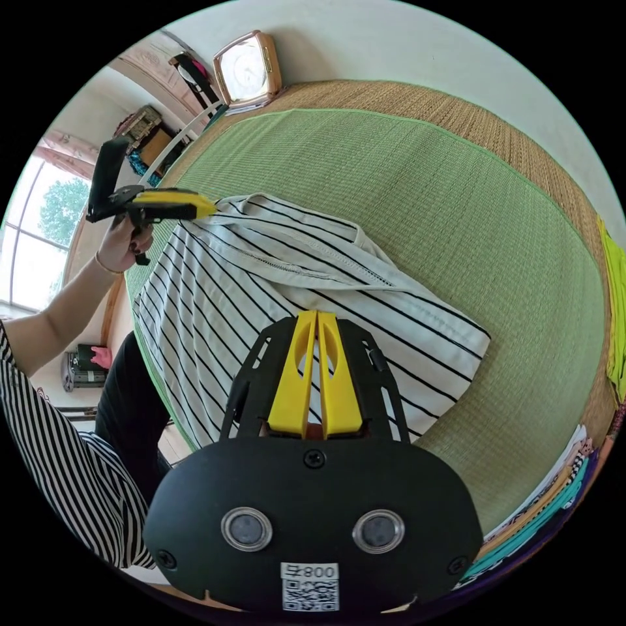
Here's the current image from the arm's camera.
Please tell me the depth of pixel column 202, row 280 as seen from the camera.
=> Somewhere near 259 millimeters.
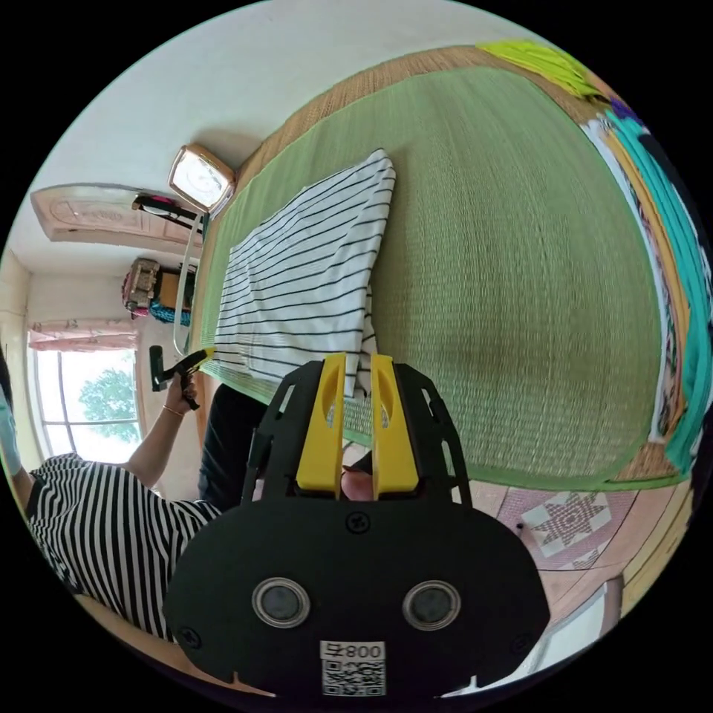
Please tell me the depth of pixel column 201, row 296 as seen from the camera.
=> Somewhere near 838 millimeters.
